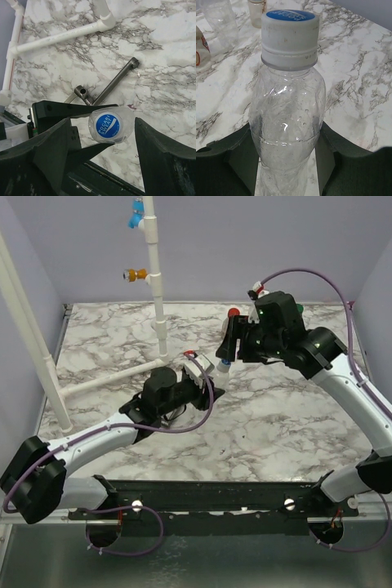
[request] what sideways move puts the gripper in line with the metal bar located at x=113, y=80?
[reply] 0.8 in to the right
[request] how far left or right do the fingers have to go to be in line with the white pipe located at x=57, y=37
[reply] 5.9 in to the left
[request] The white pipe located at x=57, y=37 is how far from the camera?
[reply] Approx. 19.7 in
